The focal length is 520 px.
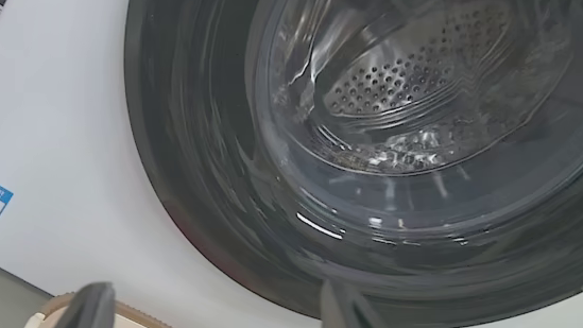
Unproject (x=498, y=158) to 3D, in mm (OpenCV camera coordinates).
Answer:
(187, -3, 509)

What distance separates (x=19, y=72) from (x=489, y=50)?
392 mm

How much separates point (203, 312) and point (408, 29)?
14.32 inches

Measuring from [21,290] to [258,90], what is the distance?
14.45 inches

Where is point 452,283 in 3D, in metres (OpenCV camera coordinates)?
(0.154, 0.116, 0.517)

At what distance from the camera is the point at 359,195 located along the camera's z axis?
0.518 metres

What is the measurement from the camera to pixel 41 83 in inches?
17.02

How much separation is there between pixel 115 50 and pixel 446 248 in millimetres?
347

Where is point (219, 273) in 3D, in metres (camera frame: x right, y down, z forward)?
(-0.078, 0.117, 0.550)

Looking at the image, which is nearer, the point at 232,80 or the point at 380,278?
the point at 232,80

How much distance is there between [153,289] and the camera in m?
0.563

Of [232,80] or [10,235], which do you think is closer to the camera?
[232,80]

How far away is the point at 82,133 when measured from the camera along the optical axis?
45.8 cm

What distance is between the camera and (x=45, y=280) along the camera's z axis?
0.557 metres

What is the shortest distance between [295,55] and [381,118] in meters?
0.103

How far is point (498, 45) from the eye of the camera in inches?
18.15

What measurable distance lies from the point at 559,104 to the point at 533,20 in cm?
7.8

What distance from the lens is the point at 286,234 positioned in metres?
0.492

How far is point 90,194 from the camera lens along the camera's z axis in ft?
1.617

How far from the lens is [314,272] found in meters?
0.501
